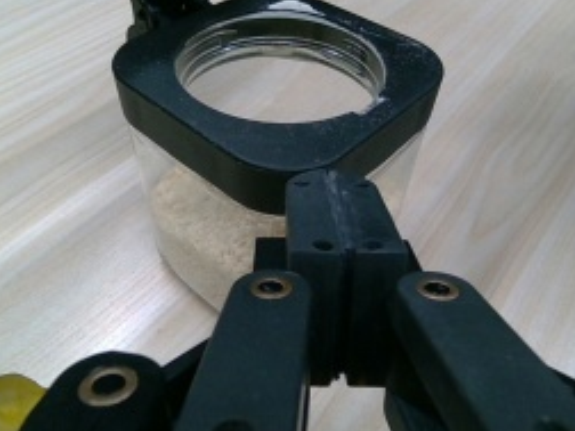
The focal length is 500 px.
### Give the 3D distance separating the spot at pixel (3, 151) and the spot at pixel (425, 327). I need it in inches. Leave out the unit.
8.8

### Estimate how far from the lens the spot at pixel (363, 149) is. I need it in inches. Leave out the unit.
4.6

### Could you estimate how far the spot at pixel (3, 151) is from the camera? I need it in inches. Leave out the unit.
9.0

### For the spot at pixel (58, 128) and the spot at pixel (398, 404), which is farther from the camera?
spot at pixel (58, 128)

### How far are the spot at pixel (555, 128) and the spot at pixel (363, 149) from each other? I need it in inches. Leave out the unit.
7.5

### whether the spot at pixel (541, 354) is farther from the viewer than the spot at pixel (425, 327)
Yes.

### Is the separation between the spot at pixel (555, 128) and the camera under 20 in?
Yes.

